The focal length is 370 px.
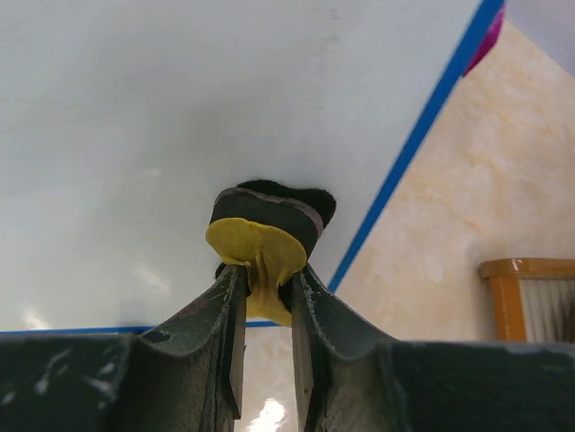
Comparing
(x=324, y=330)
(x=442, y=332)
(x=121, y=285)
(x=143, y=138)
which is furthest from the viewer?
(x=442, y=332)

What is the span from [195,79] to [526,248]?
0.299m

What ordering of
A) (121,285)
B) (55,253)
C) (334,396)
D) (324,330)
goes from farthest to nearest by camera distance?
(121,285) > (55,253) > (324,330) > (334,396)

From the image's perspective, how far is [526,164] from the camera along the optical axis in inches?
12.62

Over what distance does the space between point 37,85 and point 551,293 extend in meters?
0.339

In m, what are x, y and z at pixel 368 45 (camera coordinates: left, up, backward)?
(-0.021, 0.044, -0.095)

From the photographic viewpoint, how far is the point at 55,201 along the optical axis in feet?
0.428

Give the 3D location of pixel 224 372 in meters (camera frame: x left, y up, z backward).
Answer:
(0.013, -0.032, -0.075)

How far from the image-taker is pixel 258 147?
12.0 cm

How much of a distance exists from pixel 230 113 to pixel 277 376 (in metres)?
0.177

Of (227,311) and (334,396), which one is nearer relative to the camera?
(334,396)

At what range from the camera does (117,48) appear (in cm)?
9.3

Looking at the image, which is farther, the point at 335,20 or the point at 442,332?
the point at 442,332

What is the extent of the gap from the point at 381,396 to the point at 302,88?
0.281 ft

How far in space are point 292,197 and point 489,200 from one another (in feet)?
0.770

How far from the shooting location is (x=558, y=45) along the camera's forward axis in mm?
364

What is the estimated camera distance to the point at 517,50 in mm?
353

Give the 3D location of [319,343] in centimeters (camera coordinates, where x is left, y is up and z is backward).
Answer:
(-0.6, -2.4, -7.1)

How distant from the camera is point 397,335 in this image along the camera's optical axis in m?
0.255

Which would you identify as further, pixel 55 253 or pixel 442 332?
pixel 442 332

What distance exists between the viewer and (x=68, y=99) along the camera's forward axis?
0.101 meters

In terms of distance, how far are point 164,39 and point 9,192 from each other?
8.2cm

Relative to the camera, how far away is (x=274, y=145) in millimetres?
119
